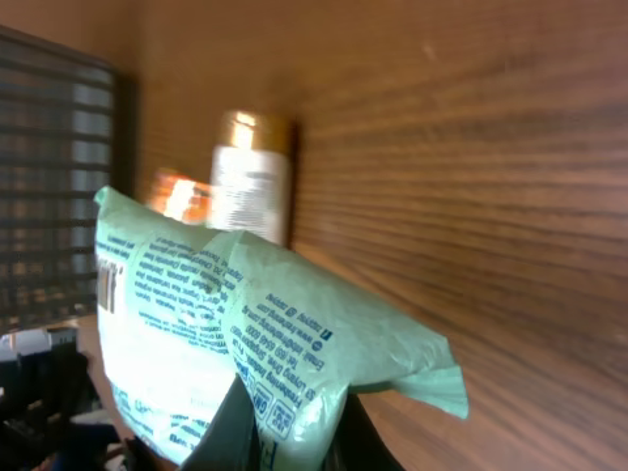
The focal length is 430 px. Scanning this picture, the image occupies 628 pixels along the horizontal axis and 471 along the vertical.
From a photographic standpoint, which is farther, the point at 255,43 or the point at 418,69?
the point at 255,43

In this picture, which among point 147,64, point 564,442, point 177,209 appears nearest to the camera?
point 564,442

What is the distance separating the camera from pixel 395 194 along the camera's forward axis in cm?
24.8

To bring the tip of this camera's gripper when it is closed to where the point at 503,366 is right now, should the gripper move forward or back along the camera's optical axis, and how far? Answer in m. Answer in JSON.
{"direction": "forward", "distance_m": 0.108}

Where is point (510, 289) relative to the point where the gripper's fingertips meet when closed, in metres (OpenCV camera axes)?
(0.096, -0.009, 0.105)

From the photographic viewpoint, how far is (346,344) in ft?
0.256

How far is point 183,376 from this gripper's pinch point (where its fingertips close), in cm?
2.5

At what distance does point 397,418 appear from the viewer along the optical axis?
24.9 cm

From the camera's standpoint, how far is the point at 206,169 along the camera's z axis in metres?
0.424

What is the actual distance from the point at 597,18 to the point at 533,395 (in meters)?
0.160

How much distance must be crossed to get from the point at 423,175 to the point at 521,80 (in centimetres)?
6.4

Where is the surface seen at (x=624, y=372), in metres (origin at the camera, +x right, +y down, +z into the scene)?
(0.119, 0.053, 0.168)

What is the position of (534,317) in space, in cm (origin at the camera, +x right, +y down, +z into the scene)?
(9.7, 3.6, 19.2)

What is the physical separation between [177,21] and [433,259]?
416 millimetres

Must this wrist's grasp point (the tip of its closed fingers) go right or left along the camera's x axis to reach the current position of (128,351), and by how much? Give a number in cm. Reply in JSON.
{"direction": "left", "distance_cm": 4.2}

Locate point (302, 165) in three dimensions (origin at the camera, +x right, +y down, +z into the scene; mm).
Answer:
(-8, -51, 310)

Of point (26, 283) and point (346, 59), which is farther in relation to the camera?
point (26, 283)

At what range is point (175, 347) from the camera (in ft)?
0.321

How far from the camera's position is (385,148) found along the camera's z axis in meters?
0.254

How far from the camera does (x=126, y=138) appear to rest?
0.561m

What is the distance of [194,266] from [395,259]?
0.547ft

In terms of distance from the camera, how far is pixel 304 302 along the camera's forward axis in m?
0.086

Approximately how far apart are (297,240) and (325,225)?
3.1 centimetres

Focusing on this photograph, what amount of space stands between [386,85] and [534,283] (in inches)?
5.38

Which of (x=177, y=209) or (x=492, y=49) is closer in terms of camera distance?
(x=492, y=49)

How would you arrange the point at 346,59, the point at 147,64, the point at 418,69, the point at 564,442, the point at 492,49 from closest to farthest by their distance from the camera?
the point at 564,442
the point at 492,49
the point at 418,69
the point at 346,59
the point at 147,64

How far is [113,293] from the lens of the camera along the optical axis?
111mm
